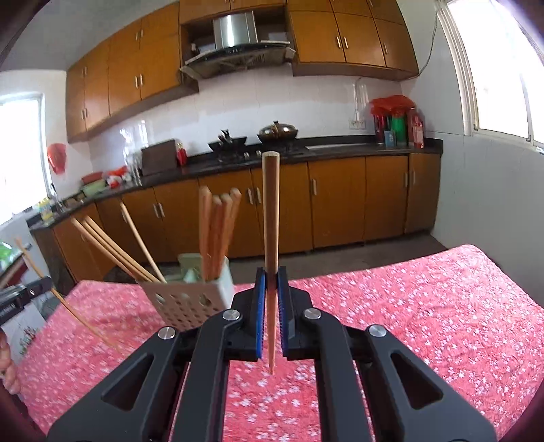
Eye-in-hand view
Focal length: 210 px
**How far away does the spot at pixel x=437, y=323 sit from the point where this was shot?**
I'd say 246 mm.

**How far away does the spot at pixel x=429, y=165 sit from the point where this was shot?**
I'd say 1276 mm.

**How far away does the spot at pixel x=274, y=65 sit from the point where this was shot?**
I'd say 1486 mm.

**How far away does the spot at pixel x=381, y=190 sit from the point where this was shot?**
I'd say 1376 mm.

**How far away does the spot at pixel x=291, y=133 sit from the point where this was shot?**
I'd say 1446 mm.

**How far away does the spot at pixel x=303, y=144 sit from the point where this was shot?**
I'd say 1795 mm.

